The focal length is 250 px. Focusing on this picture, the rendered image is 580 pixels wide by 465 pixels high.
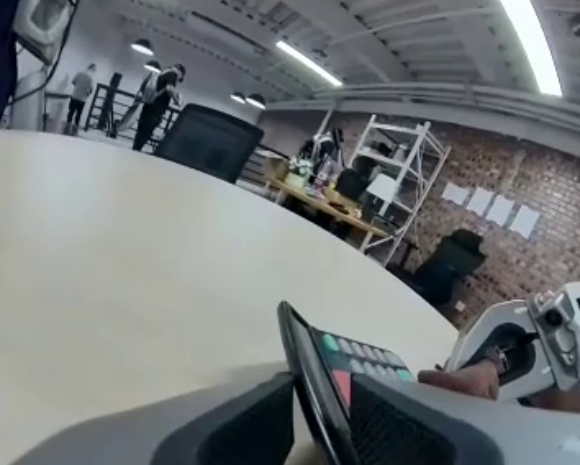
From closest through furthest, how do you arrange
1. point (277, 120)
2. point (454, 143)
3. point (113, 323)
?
point (113, 323) < point (454, 143) < point (277, 120)

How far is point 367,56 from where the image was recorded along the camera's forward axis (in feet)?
9.71

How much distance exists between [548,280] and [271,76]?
5.87 meters

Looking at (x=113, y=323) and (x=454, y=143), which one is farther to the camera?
(x=454, y=143)

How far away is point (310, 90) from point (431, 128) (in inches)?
116.50

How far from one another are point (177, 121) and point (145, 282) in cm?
126.5

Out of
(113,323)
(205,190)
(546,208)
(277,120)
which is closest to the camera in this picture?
(113,323)

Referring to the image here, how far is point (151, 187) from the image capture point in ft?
1.40

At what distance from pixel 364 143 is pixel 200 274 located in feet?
12.46

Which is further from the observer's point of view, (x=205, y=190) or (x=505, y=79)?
(x=505, y=79)

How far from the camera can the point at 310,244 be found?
53.1 centimetres

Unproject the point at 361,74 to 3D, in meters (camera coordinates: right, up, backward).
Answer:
(1.181, 2.808, -3.856)

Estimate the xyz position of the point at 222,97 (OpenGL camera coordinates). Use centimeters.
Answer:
(-152.8, 297.8, -510.3)

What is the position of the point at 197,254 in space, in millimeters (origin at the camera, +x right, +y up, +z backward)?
(-111, -25, -289)

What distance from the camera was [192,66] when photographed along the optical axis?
15.637ft

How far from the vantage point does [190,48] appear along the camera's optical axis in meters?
4.66

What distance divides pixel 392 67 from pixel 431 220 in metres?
2.34

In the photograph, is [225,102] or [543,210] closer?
[543,210]

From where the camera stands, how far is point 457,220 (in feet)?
8.04

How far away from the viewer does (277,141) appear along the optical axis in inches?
194.82

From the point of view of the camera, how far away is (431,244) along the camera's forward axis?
265.1 cm

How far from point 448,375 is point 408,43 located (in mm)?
3832

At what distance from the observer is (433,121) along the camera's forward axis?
3061 mm
